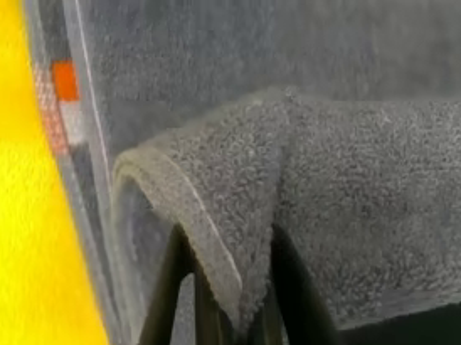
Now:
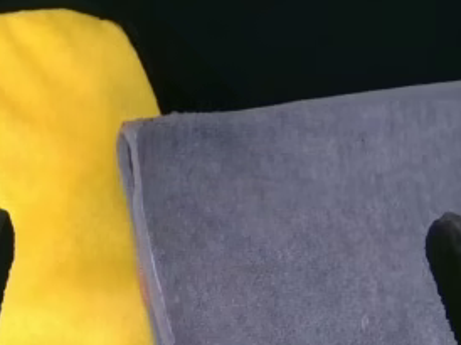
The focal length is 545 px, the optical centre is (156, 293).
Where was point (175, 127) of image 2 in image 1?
out of view
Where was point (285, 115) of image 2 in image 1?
out of view
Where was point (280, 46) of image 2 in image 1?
out of view
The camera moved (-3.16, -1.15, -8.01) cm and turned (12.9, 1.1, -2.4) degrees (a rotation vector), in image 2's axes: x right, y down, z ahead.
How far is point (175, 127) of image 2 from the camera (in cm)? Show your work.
Match in image 1: out of view, so can't triangulate
Depth ≈ 29.2 cm
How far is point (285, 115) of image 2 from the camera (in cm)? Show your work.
Match in image 1: out of view, so can't triangulate
Depth ≈ 30.9 cm
